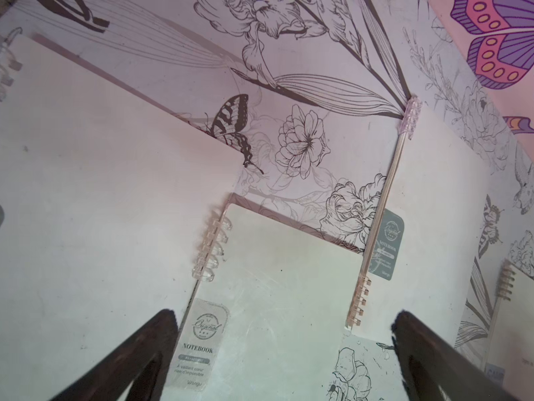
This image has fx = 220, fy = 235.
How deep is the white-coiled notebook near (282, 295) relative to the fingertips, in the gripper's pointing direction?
8.3 cm ahead.
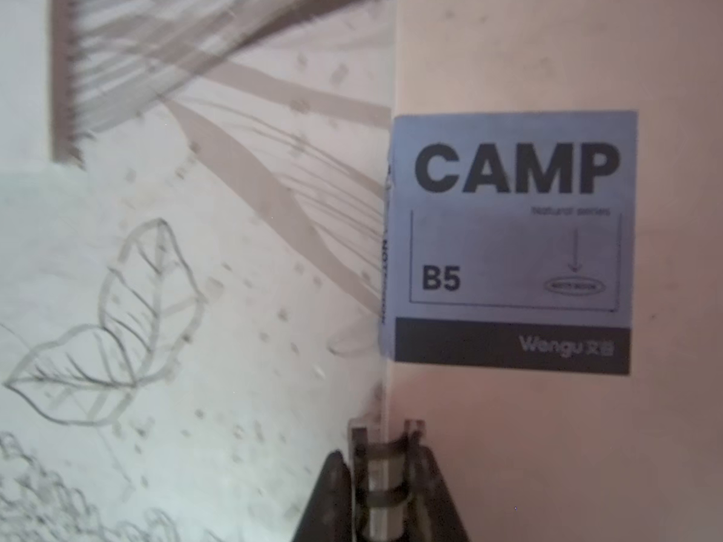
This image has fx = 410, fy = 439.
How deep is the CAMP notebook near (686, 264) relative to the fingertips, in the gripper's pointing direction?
1.9 cm ahead.
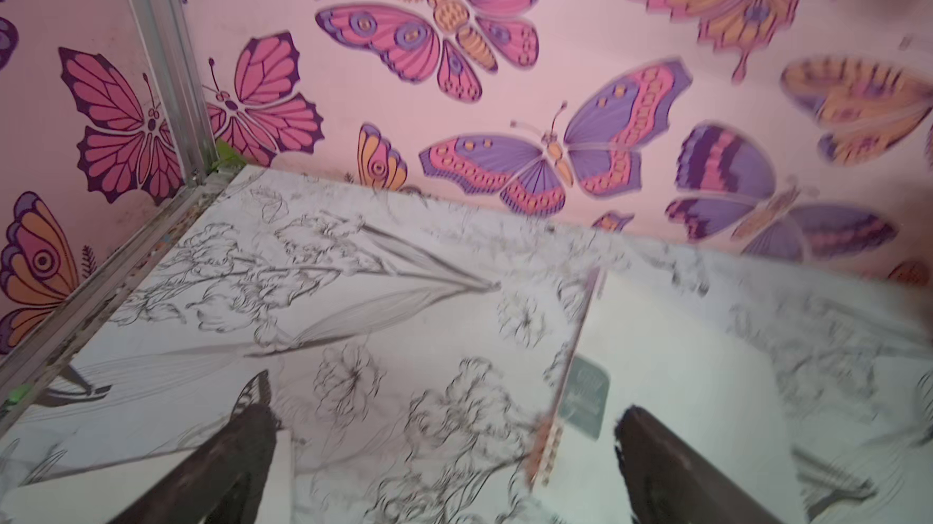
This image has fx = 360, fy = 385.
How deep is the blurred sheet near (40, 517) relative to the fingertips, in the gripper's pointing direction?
4.2 cm ahead.
